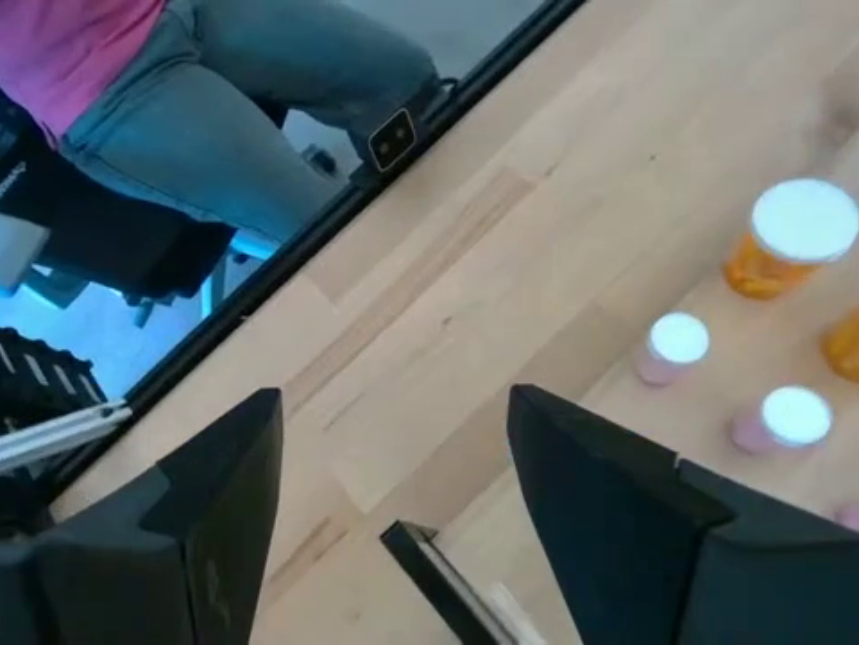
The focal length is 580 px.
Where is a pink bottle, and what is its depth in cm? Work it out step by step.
Position in the image: (786, 423)
Opposite edges: (777, 389), (785, 449)
Size in pixels = √((785 − 777)² + (449 − 389)²) = 61 px
True size ≈ 2.8 cm
Depth = focal length × true size / size in pixels = 580 × 2.8 / 61 = 26.6 cm
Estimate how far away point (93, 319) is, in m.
1.562
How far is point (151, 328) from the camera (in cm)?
149.3
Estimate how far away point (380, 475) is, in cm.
41.6
